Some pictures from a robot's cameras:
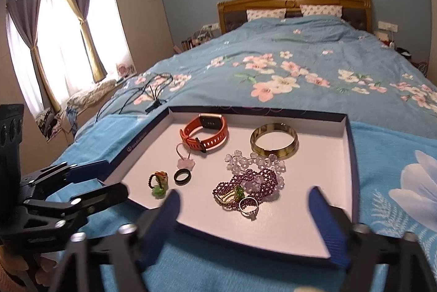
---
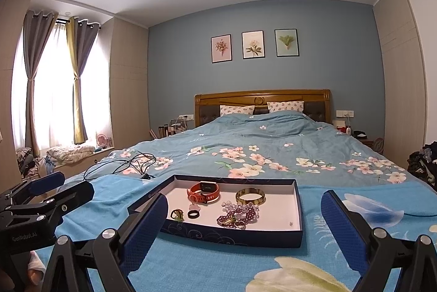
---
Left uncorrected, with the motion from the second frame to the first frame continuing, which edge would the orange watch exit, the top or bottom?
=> Top.
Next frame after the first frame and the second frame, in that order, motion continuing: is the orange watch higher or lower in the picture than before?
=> Lower.
